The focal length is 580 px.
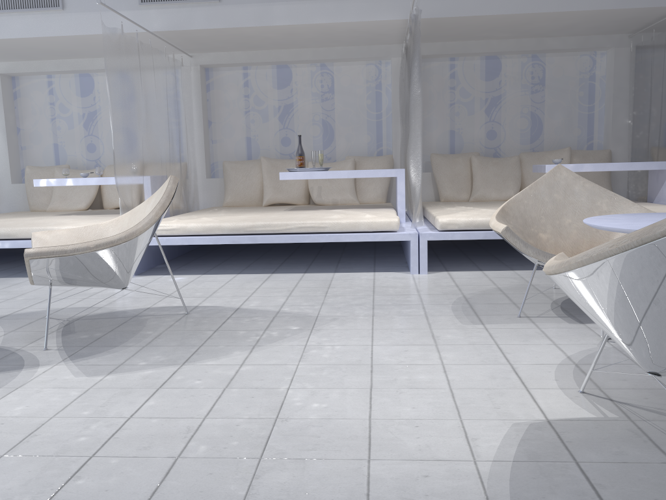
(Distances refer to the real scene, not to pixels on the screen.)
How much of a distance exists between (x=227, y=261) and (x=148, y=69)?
1739mm

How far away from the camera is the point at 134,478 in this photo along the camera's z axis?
1.47 meters

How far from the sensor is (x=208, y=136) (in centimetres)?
631

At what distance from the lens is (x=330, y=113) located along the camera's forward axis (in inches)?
244

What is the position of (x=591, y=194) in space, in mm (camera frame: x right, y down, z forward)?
(1475, -317, 3292)

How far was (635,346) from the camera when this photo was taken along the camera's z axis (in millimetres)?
1491

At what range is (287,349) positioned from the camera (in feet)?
8.17

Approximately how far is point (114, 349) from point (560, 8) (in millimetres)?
4354

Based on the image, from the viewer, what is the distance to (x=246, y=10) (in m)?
4.96

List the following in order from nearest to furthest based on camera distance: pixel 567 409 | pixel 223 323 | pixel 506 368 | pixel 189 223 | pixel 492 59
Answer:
1. pixel 567 409
2. pixel 506 368
3. pixel 223 323
4. pixel 189 223
5. pixel 492 59

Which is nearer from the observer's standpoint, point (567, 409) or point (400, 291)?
point (567, 409)

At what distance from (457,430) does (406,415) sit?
7.0 inches

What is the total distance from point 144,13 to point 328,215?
2471 mm

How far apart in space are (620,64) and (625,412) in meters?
4.99

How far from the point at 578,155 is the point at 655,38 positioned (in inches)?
48.1

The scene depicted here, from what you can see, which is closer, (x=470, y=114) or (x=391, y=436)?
(x=391, y=436)

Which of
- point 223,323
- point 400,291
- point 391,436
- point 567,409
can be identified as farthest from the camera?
point 400,291

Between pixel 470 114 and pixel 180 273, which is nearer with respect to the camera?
pixel 180 273

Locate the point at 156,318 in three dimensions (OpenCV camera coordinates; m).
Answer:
(-0.95, 0.37, 3.09)

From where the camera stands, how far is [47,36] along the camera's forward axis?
5121 mm

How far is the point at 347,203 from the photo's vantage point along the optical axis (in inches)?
230

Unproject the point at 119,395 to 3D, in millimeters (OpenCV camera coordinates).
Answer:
(-752, 512, 2031)

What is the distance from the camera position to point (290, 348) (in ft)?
8.22
